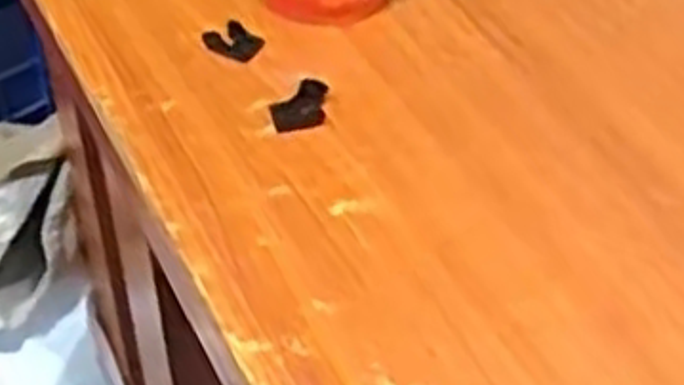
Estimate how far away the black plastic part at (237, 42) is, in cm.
57.2
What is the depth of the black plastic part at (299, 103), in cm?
53.5
